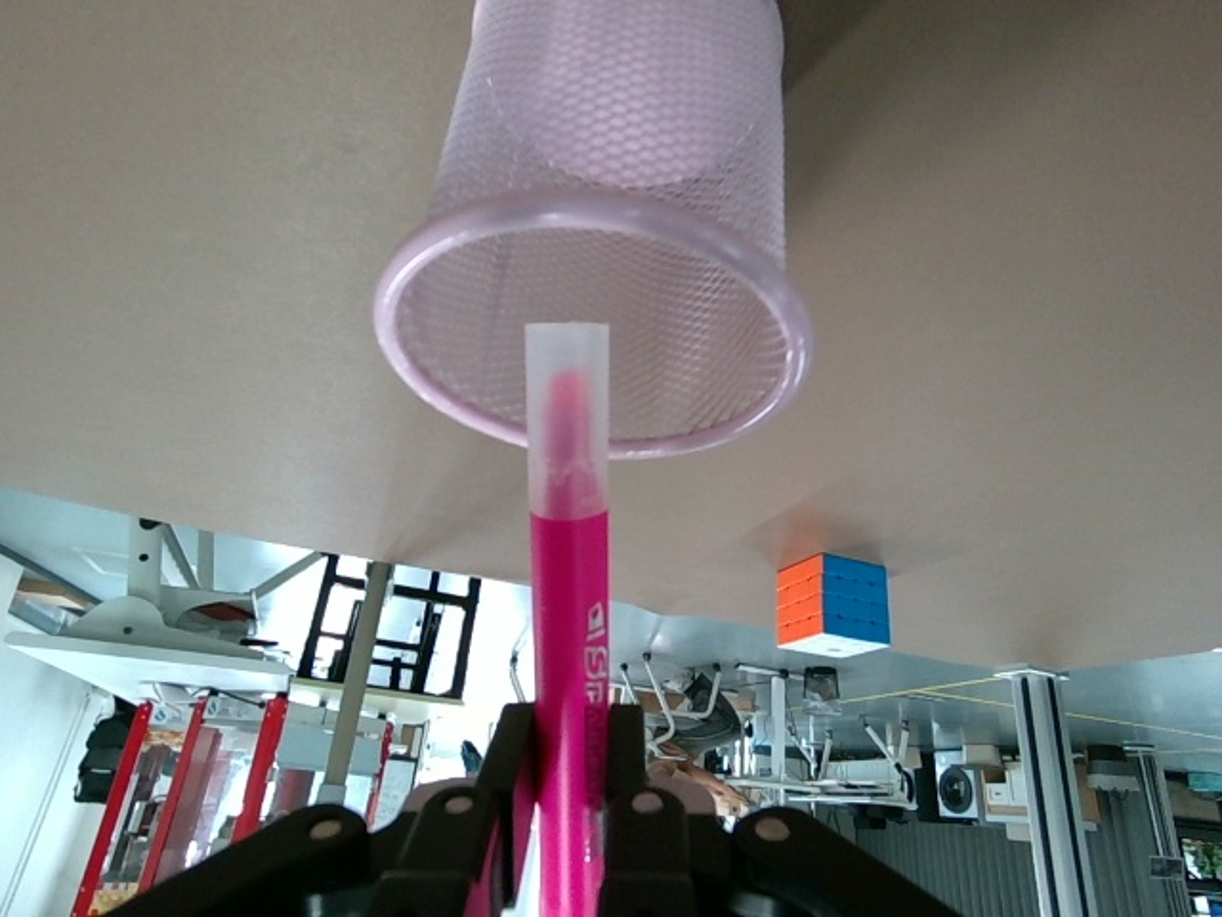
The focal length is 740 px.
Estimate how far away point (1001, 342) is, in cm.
29.0
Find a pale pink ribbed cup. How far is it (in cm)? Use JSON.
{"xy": [632, 132], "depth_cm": 12.5}
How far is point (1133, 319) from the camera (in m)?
0.273
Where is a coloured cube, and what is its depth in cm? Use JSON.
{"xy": [835, 600], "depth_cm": 52.3}
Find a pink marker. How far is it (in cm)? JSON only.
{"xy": [569, 574], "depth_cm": 13.6}
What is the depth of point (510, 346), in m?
0.186
